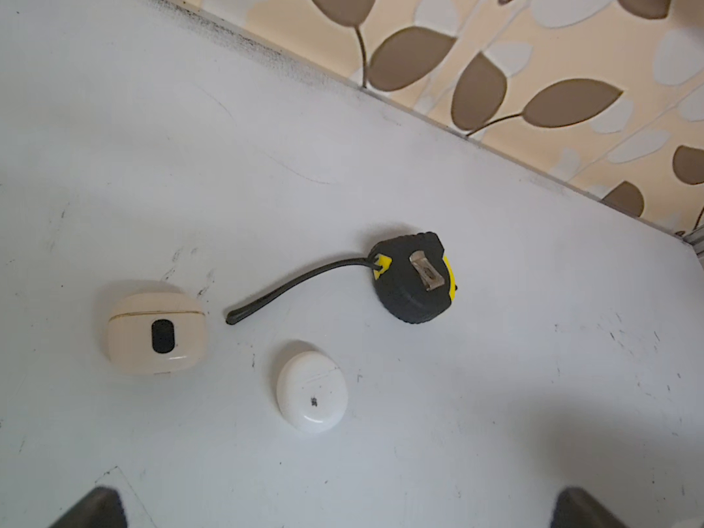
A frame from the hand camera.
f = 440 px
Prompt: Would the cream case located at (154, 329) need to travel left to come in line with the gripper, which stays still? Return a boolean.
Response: false

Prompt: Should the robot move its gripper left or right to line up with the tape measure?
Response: right

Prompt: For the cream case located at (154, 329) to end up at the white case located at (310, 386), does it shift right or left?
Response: right

